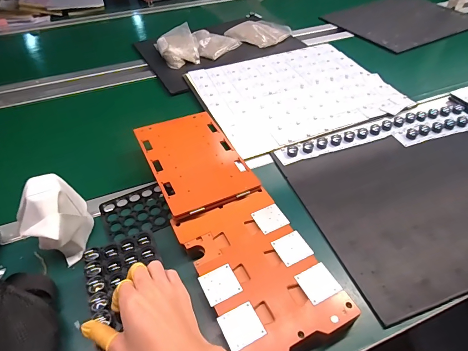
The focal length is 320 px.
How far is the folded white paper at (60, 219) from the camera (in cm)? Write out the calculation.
Edge pixels: (22, 194), (90, 235)
Real span ~ 12.0 cm
Apparent span = sqrt((90 - 22)**2 + (235 - 194)**2) = 79 px
Depth = focal length * real span / apparent span = 320 * 12.0 / 79 = 48.6 cm
